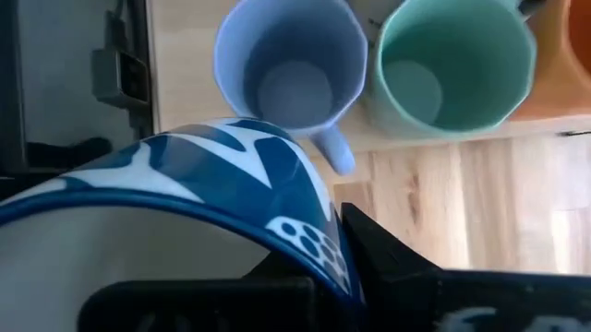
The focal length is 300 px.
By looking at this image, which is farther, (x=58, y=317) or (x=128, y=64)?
(x=128, y=64)

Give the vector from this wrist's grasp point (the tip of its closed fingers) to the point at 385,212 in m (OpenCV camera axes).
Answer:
(0.076, 0.030, 0.199)

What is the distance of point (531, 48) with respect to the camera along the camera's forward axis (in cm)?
17.3

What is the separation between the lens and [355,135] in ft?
0.875

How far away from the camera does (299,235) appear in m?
0.064

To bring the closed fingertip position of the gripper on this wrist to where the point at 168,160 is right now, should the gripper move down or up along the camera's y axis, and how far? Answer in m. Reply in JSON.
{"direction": "up", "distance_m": 0.020}

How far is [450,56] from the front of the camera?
219 millimetres

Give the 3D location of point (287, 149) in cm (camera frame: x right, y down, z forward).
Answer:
(-0.5, -0.6, 11.4)

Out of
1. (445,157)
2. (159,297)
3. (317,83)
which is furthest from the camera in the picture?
(445,157)

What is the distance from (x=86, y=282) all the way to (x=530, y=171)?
0.372 m

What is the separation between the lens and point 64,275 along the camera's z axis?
91 millimetres

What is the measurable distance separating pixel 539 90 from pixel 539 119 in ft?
0.175

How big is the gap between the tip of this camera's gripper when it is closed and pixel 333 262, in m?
0.044

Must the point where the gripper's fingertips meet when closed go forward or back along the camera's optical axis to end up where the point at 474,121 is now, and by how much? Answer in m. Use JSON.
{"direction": "forward", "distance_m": 0.074}

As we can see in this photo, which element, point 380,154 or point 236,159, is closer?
point 236,159

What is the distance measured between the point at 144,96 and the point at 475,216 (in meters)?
0.353

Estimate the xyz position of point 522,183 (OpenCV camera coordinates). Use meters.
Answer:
(0.227, 0.018, 0.305)

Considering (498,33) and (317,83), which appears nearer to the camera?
(498,33)

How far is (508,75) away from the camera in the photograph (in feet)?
0.606

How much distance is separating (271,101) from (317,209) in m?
0.189

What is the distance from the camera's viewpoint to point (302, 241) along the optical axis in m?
0.062

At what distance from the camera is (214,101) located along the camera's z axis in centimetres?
27.1

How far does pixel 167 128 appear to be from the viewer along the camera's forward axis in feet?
0.890

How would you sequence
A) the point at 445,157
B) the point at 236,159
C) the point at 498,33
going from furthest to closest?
the point at 445,157 > the point at 498,33 > the point at 236,159

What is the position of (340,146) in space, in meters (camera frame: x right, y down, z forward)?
(0.024, -0.012, 0.183)

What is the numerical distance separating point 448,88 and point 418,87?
2.4 centimetres
